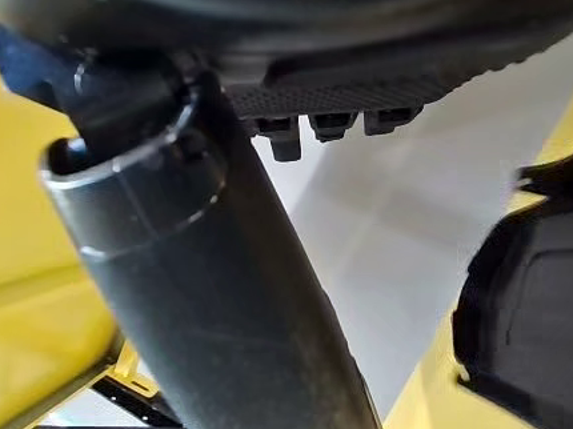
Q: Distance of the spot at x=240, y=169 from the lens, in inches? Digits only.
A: 2.2
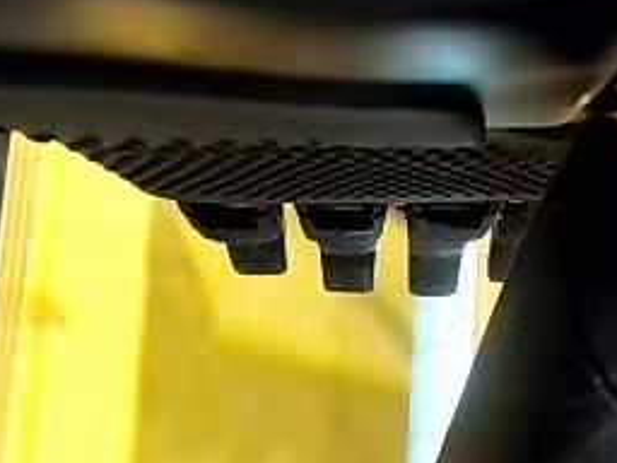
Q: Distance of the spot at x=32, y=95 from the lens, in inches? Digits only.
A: 2.8
